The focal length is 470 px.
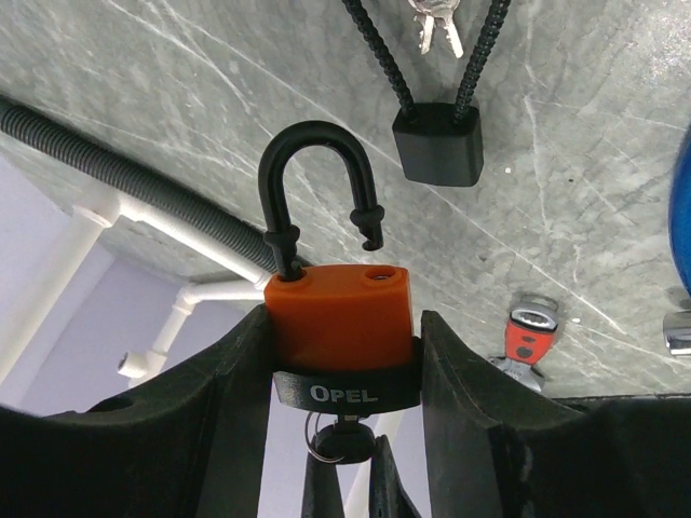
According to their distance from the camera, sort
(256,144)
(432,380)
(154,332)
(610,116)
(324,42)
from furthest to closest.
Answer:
(154,332), (256,144), (324,42), (610,116), (432,380)

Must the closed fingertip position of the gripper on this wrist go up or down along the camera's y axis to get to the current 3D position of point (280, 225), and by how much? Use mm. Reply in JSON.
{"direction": "up", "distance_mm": 27}

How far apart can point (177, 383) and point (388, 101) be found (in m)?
0.155

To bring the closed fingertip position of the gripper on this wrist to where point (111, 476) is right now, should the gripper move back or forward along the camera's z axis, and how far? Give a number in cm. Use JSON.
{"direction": "back", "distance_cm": 9.4}

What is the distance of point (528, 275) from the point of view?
0.297 meters

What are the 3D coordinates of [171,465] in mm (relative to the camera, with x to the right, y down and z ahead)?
(-24, 28, 65)

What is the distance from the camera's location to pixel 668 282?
0.784 feet

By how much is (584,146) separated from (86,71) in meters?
0.277

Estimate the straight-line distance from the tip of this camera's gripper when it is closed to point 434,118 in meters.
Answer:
0.088

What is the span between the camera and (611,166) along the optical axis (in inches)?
7.16

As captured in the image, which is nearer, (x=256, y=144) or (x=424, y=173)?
(x=424, y=173)

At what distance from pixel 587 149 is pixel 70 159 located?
368 mm

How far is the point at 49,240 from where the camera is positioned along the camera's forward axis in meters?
0.698

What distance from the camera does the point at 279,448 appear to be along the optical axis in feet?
2.757

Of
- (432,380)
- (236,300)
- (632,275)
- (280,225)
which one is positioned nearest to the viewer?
(432,380)

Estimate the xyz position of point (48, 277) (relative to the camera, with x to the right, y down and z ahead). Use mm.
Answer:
(-234, 15, 380)

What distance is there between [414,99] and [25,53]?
253mm

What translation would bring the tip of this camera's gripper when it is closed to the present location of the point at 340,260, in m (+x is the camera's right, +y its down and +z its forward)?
(-0.006, -0.017, 0.263)

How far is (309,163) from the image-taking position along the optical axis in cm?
27.8

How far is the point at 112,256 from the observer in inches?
35.15

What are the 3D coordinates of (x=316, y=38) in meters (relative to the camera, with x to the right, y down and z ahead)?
(-0.011, -0.087, 0.185)

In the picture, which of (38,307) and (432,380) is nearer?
(432,380)

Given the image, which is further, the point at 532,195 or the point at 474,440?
the point at 532,195

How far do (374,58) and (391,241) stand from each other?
165 millimetres

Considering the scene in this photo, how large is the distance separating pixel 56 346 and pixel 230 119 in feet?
2.559

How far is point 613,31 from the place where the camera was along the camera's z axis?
5.23 inches

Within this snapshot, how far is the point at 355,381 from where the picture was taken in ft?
0.444
